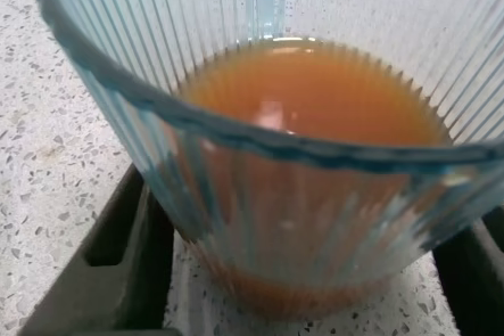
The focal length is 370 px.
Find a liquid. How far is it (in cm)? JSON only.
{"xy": [302, 87], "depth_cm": 11.5}
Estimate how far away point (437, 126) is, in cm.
10.7
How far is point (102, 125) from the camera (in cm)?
16.5
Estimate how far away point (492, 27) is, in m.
0.093
